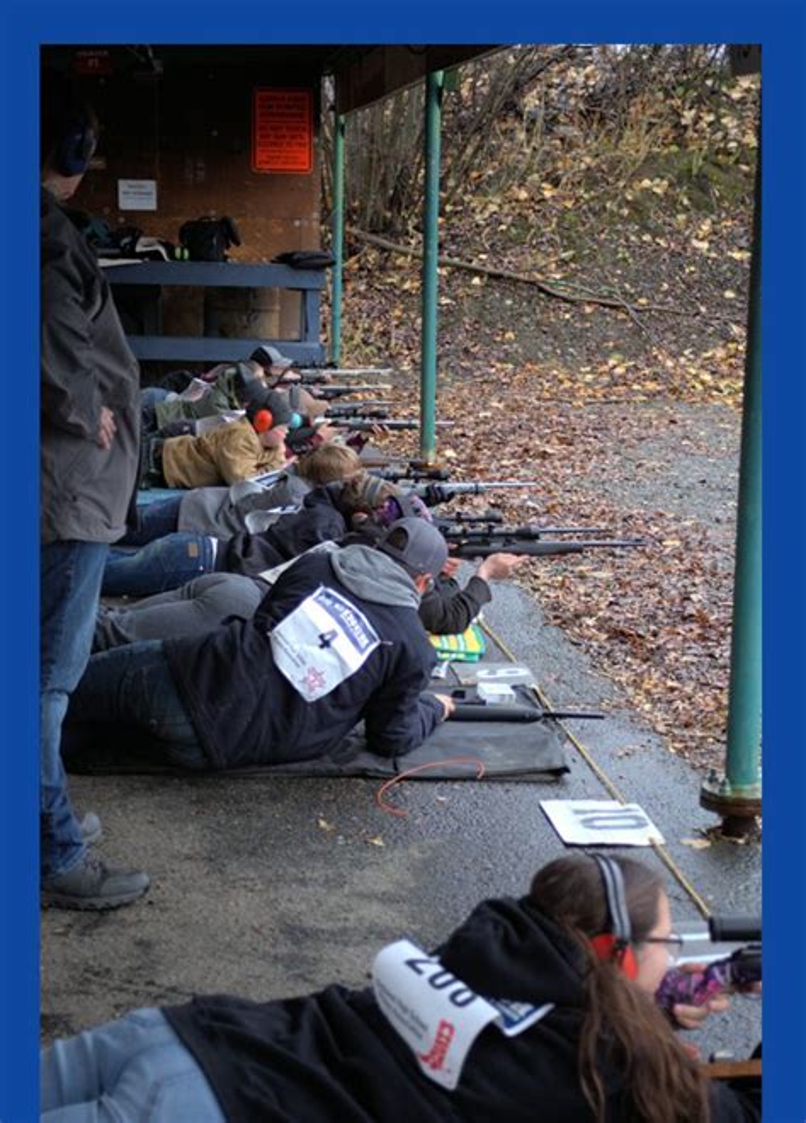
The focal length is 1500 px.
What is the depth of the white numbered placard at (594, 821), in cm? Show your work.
Endpoints: (540, 803), (664, 844)
Physical span ~ 38.9 cm
Span in the image = sqrt((664 - 540)**2 + (844 - 803)**2) = 131 px
Distance = focal length * physical span / span in the image = 1500 * 38.9 / 131 = 445.4 cm
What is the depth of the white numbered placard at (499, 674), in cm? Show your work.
Endpoints: (453, 673), (534, 675)
Physical span ~ 31.5 cm
Span in the image = sqrt((534 - 453)**2 + (675 - 673)**2) = 81 px
Distance = focal length * physical span / span in the image = 1500 * 31.5 / 81 = 583.3 cm
